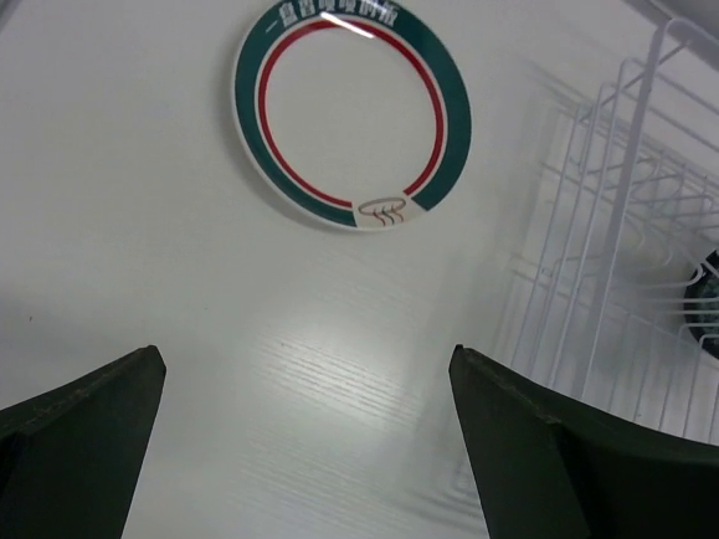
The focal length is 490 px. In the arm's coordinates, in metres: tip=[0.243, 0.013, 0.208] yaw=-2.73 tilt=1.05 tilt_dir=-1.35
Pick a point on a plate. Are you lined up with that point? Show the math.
Plate: at (353, 111)
Spot straight below the gripper: (228, 366)
Error right in the picture ≈ 0.096 m
Error up in the picture ≈ 0.205 m
Picture right, in the arm's axes = (cos(yaw), sin(yaw)) = (cos(-2.73), sin(-2.73)) = (-0.916, -0.400)
Picture up, in the arm's axes = (-sin(yaw), cos(yaw)) = (0.400, -0.916)
Move = error right * picture right + error up * picture up = 0.096 * (-0.916, -0.400) + 0.205 * (0.400, -0.916) = (-0.006, -0.226) m
Goal = tip + move = (0.243, 0.013) + (-0.006, -0.226) = (0.237, -0.213) m
Distance to move = sqrt((-0.006)^2 + (-0.226)^2) = 0.226 m
Lined up (within 0.02 m)? 0.226 >= 0.02, so no
